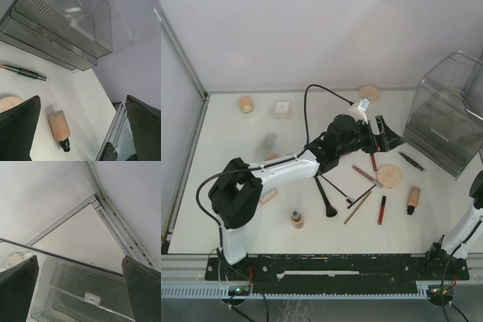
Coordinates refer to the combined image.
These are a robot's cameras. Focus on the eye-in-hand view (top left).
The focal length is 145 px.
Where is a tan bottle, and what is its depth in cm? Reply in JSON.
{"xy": [59, 127], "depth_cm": 34.4}
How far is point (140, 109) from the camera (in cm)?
10.8
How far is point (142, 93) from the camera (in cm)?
60.3
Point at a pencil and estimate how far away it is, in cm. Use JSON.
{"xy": [25, 72], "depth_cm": 32.9}
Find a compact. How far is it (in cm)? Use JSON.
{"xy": [3, 105], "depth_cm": 27.7}
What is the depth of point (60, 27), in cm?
27.8
